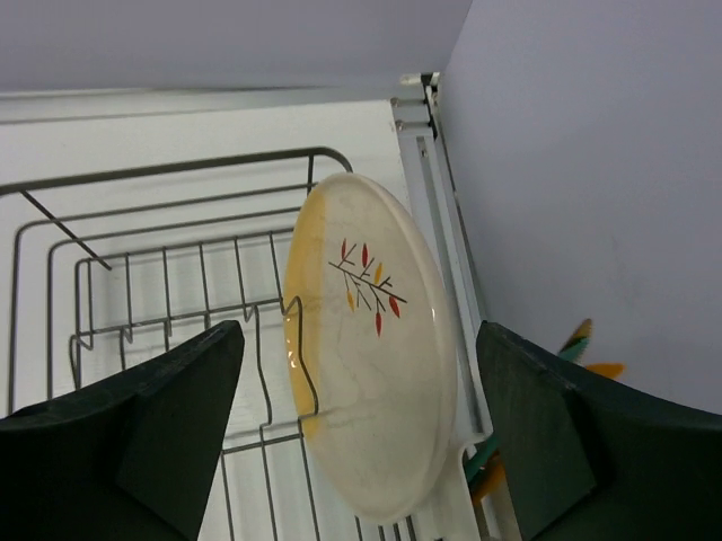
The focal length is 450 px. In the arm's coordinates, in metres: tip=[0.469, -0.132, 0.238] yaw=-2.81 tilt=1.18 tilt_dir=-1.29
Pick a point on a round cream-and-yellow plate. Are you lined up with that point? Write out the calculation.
Round cream-and-yellow plate: at (378, 372)
Going straight down, the gripper lands at: (334, 372)
Error right in the picture ≈ 0.022 m
Error up in the picture ≈ -0.004 m
Picture right, in the arm's axes = (cos(yaw), sin(yaw)) = (cos(-2.81), sin(-2.81)) = (-0.946, -0.326)
Picture up, in the arm's axes = (-sin(yaw), cos(yaw)) = (0.326, -0.946)
Move = error right × picture right + error up × picture up = 0.022 × (-0.946, -0.326) + (-0.004) × (0.326, -0.946) = (-0.022, -0.003) m
New position = tip + move = (0.469, -0.132) + (-0.022, -0.003) = (0.447, -0.135) m
Distance to move = √((-0.022)² + (-0.003)²) = 0.022 m
Lined up (within 0.02 m)? 0.022 ≥ 0.02, so no
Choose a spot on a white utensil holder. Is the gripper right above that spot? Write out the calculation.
White utensil holder: at (457, 512)
Going straight down, the gripper lands at: (334, 372)
Error right in the picture ≈ 0.065 m
Error up in the picture ≈ -0.075 m
Picture right, in the arm's axes = (cos(yaw), sin(yaw)) = (cos(-2.81), sin(-2.81)) = (-0.946, -0.326)
Picture up, in the arm's axes = (-sin(yaw), cos(yaw)) = (0.326, -0.946)
Move = error right × picture right + error up × picture up = 0.065 × (-0.946, -0.326) + (-0.075) × (0.326, -0.946) = (-0.086, 0.050) m
New position = tip + move = (0.469, -0.132) + (-0.086, 0.050) = (0.383, -0.082) m
Distance to move = √((-0.086)² + 0.050²) = 0.099 m
Lined up (within 0.02 m)? 0.099 ≥ 0.02, so no
